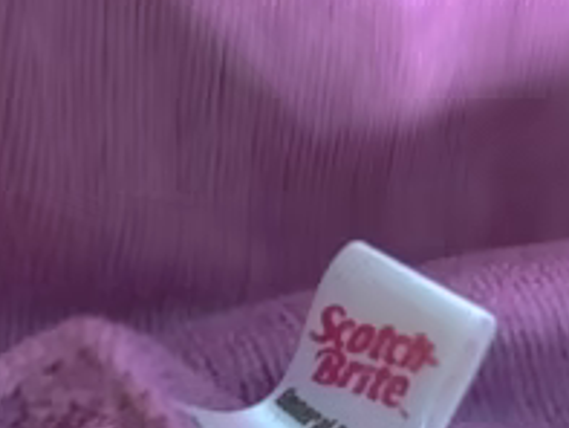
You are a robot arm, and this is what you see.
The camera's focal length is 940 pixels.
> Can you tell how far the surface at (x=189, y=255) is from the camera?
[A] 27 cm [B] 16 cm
B
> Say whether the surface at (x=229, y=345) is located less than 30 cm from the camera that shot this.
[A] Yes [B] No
A
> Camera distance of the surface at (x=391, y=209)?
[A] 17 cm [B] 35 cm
A
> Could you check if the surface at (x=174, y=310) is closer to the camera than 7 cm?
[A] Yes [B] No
B
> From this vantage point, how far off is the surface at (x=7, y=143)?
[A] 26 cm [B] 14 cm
B
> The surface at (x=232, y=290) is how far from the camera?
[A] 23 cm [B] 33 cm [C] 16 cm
C
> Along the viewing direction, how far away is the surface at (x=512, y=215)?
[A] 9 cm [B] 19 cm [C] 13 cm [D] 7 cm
B
